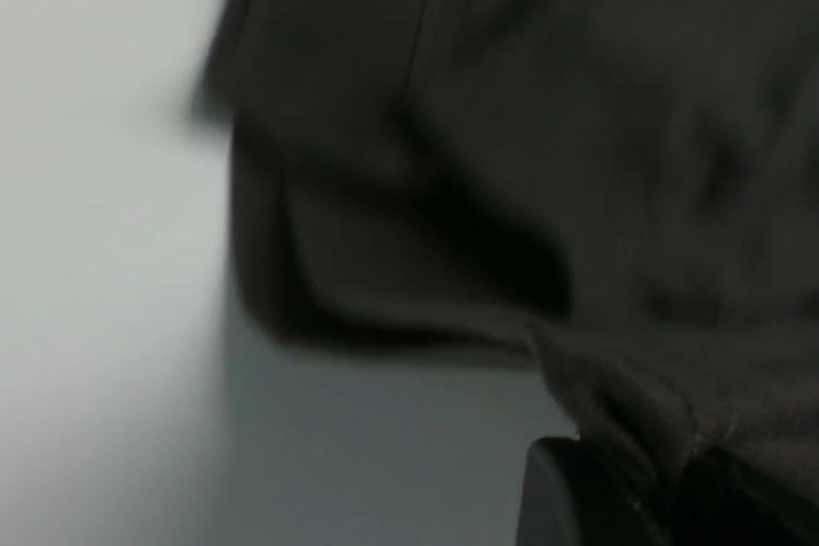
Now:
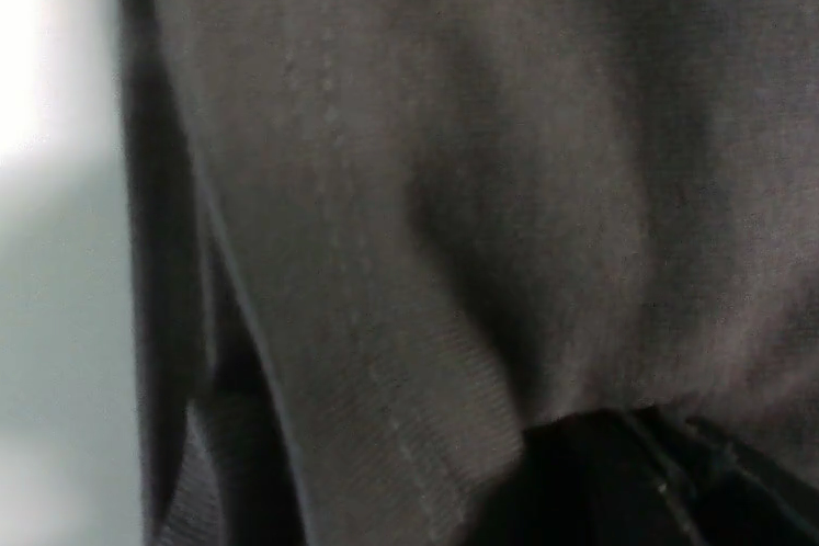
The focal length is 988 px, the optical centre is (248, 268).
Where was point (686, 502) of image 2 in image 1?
on the gripper
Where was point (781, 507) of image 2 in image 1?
on the gripper
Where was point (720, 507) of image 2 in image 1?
on the gripper
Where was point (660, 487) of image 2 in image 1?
on the gripper
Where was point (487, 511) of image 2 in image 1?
on the gripper
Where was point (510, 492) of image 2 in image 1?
on the gripper
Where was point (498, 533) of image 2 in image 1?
on the gripper
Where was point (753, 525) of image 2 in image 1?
on the gripper
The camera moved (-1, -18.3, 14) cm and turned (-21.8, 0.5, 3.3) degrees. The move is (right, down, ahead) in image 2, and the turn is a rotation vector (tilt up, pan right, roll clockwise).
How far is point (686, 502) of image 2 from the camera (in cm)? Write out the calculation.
Match in image 1: it moves with the camera, so can't triangulate
Estimated depth ≈ 10.5 cm
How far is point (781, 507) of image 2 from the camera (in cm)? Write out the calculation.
Match in image 1: it moves with the camera, so can't triangulate
Estimated depth ≈ 9.8 cm
